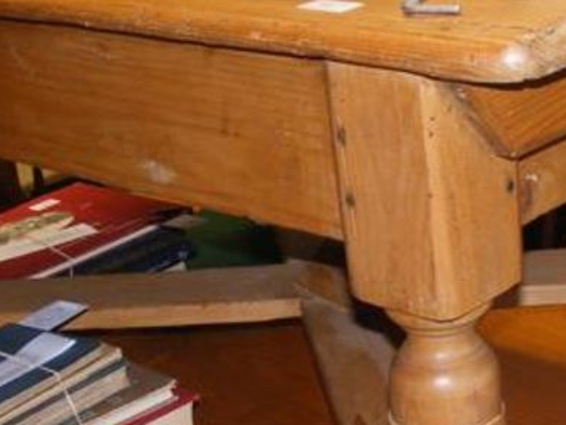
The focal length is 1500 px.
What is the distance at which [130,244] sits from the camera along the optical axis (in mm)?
1705

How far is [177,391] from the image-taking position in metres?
1.29

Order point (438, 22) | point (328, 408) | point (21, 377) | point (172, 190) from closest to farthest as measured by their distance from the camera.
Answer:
point (438, 22) < point (172, 190) < point (21, 377) < point (328, 408)

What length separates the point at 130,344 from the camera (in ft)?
5.40

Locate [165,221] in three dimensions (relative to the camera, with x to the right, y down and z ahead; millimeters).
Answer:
(-142, 11, 1826)

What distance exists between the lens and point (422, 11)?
0.85 m

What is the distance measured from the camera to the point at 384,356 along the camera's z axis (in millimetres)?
1329

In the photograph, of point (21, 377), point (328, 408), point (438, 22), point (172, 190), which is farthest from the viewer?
point (328, 408)

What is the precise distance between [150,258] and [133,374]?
0.43m

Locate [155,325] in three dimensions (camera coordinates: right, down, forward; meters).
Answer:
(-0.12, 0.11, 1.46)

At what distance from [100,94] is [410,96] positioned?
0.31 metres

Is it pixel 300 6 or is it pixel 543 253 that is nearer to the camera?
pixel 300 6

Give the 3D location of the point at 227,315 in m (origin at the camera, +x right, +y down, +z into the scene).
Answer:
(-0.05, 0.10, 1.44)

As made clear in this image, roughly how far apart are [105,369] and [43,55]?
11.1 inches

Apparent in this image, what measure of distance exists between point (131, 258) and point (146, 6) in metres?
0.74

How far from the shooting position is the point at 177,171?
101 centimetres

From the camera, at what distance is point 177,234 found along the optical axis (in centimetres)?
175

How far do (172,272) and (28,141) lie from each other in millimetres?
421

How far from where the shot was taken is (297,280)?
1485mm

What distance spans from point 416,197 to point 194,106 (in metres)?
0.20

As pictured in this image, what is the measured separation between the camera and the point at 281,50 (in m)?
0.88

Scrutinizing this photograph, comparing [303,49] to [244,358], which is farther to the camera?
[244,358]

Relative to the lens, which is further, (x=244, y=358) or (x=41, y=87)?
(x=244, y=358)
